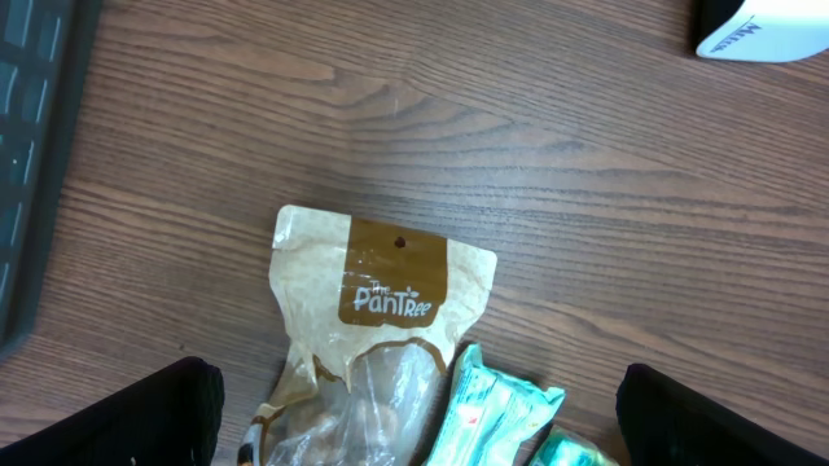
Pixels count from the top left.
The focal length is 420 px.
What's the remaining forward stroke to the snack pouch seen at 381,285? [mm]

About 142 mm along the axis.

In the left-right direction, how far is the snack pouch seen at 381,285 from the fingers? [mm]

It comes to 20 mm to the left.

